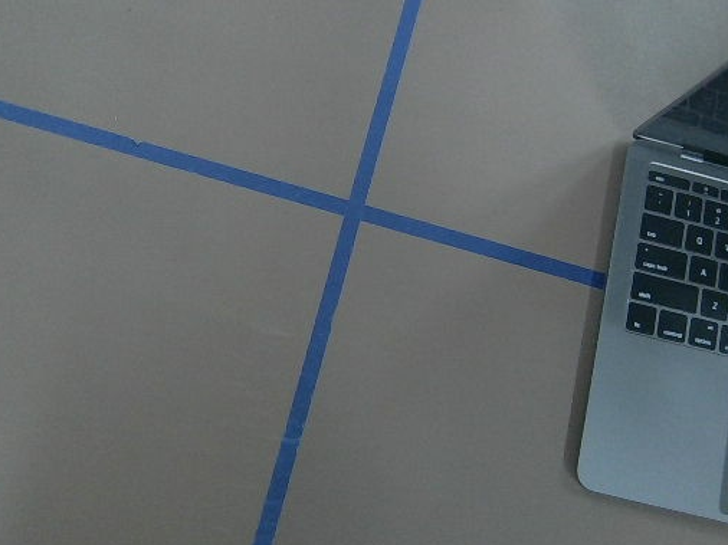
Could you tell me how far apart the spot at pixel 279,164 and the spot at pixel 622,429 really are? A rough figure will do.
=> Approx. 25 cm.
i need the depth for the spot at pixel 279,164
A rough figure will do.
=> Approx. 40 cm.
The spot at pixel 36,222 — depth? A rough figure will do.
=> Approx. 38 cm.
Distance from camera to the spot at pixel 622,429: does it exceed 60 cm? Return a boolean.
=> False
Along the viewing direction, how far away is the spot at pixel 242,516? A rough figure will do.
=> Approx. 37 cm.
